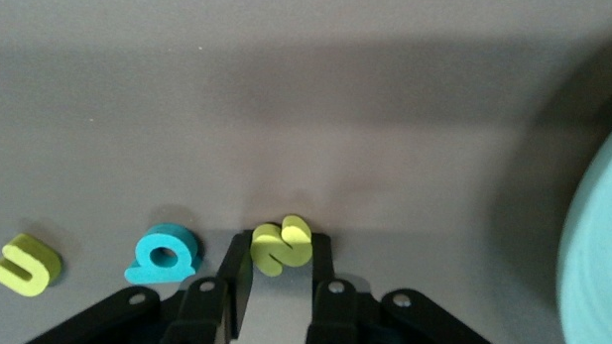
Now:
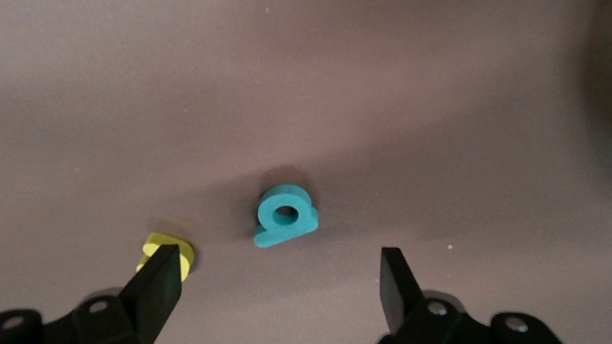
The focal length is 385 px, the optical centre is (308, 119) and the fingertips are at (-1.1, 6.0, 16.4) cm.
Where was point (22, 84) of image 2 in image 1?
out of view
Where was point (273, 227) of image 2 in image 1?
[148, 265]
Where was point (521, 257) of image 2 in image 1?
out of view
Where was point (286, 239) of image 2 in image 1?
[158, 281]
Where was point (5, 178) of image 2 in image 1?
out of view
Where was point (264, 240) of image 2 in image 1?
[135, 276]
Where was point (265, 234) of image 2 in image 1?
[138, 270]
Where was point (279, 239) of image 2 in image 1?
[151, 279]
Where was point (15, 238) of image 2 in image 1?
out of view
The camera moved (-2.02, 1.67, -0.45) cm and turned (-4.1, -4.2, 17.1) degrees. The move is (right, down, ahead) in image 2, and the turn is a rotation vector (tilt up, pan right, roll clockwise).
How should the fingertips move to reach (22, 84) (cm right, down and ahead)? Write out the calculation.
Same point in image 1: out of view, so can't triangulate
Estimated depth ≈ 16.0 cm
Right of the camera ≈ -12.1 cm
Down from the camera ≈ -1.5 cm
Offset = (right, down, depth) - fingertips = (-12.1, -1.5, 16.0) - (-1.1, 6.0, 16.4) = (-11.0, -7.5, -0.4) cm
If I closed now, would that point be between the fingertips? no
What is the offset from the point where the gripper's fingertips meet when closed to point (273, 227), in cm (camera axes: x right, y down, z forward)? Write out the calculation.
Same point in image 1: (148, 265)
Lens distortion: small
Without the rotation = (148, 265) rotated by (4.1, 4.2, -17.1) degrees = (227, 266)
Parallax in x = 227 - 273 = -46 px
Pixels from centre = 227 - 308 = -81 px
Depth = (focal length × move right - pixels from centre × move ahead) / parallax = (385 × (-2.02) - (-81) × (-0.45)) / (-46) = (-777.7 - 36.45) / (-46) = -814.15 / (-46) = 17.7 cm
Right of the camera = (x - centre x) × depth / focal length = (273 - 308) × 17.7 / 385 = -1.6 cm
Down from the camera = (y - centre y) × depth / focal length = (227 - 119) × 17.7 / 385 = 5.0 cm
Offset = (right, down, depth) - fingertips = (-1.6, 5.0, 17.7) - (-1.1, 6.0, 16.4) = (-0.5, -1.0, 1.3) cm
If I closed now, would that point be between the fingertips? maybe
